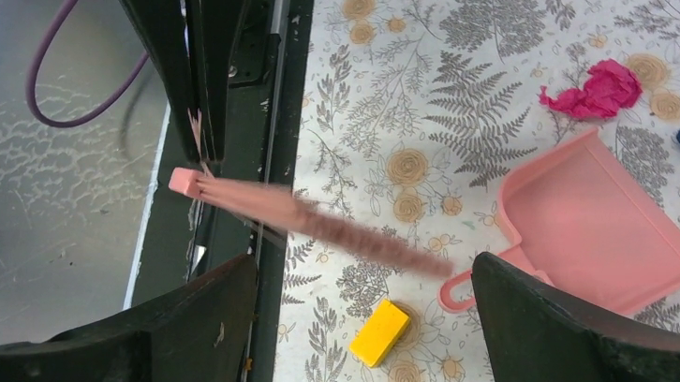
**Question:** Find the left/right offset of the pink plastic dustpan relative to the tips of the gripper.
a) 7.5 in left b) 7.5 in right
**Answer:** b

**Question:** What's the approach-axis offset to the pink plastic dustpan from the fingertips?
a) 4.7 in b) 8.7 in
**Answer:** a

